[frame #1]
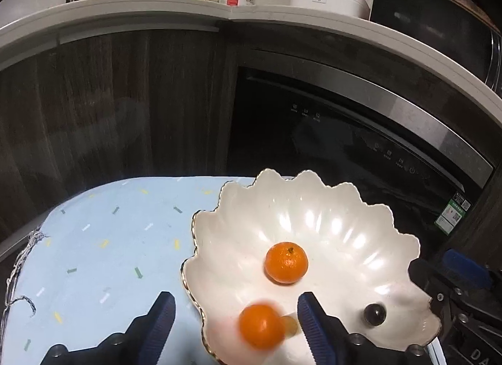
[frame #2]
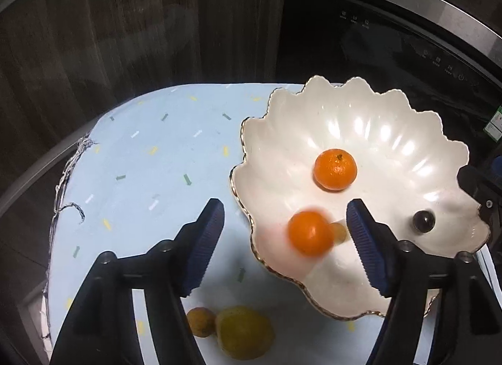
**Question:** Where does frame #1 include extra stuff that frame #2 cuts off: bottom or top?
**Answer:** Top

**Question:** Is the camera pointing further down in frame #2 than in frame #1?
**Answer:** Yes

